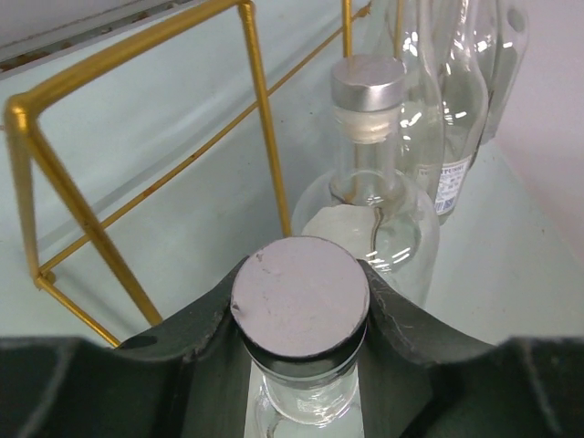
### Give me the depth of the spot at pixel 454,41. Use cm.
about 30 centimetres

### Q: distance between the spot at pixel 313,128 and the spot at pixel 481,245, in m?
about 0.29 metres

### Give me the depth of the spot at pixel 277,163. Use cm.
about 19 centimetres

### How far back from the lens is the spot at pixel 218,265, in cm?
about 32 centimetres

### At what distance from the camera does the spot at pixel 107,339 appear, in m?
about 0.27 metres

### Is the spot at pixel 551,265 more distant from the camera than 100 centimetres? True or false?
false

